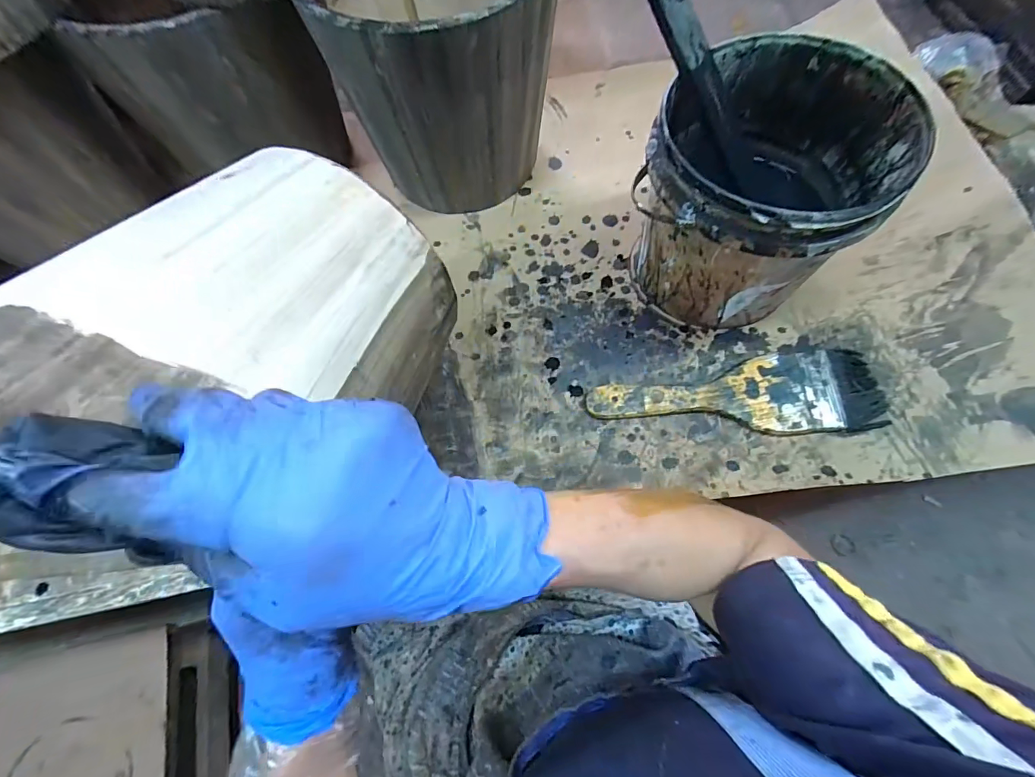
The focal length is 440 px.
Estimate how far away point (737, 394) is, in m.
0.392
